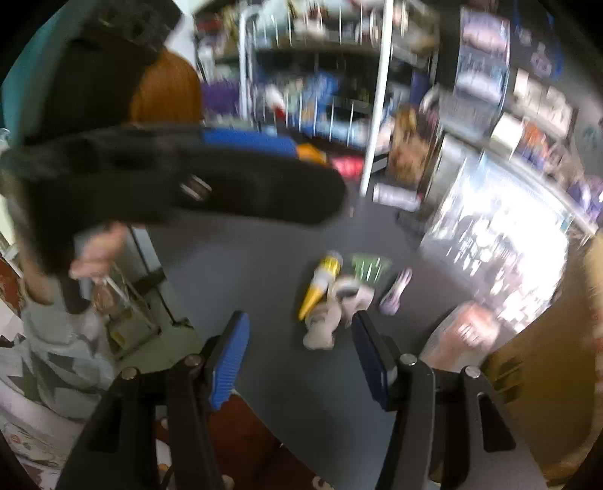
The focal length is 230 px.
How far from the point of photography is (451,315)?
0.201 m

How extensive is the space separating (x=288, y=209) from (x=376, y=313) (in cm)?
19.2

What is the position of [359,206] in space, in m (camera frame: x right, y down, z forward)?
(0.091, -0.075, 0.345)

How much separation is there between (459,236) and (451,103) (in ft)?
0.703

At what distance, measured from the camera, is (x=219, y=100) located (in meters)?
0.521

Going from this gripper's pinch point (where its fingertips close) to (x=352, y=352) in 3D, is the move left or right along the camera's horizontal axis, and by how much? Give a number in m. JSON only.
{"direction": "right", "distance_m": 0.045}

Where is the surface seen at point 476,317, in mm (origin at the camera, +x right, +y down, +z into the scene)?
(189, 67, 188)

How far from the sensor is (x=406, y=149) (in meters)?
0.352

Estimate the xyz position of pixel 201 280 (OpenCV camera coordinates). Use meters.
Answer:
(-0.111, 0.029, 0.242)

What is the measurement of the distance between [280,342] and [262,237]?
140 millimetres

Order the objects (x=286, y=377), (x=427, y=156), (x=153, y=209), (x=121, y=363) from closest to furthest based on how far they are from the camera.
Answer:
(x=153, y=209) → (x=286, y=377) → (x=427, y=156) → (x=121, y=363)

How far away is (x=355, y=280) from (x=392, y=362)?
6.24 inches

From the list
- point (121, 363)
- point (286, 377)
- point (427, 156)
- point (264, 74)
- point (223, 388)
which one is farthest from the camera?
point (121, 363)

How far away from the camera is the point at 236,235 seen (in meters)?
0.293

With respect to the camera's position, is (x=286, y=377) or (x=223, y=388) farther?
(x=286, y=377)

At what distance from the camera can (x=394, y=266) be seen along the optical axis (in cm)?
26.3

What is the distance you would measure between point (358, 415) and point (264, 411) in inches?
3.02

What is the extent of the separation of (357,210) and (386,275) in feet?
0.409

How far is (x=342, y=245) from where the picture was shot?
284 mm

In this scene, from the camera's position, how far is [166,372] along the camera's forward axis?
6.3cm

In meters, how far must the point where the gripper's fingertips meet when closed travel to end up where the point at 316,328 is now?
0.064

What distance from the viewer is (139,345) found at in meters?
0.813

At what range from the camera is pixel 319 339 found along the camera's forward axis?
180mm

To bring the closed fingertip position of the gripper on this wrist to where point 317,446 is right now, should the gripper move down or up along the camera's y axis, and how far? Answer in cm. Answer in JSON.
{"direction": "down", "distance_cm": 11.3}

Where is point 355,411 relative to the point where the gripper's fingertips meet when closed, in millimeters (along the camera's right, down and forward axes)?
(44, 92, 25)

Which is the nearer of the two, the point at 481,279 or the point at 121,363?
the point at 481,279

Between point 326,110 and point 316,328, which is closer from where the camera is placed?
point 316,328
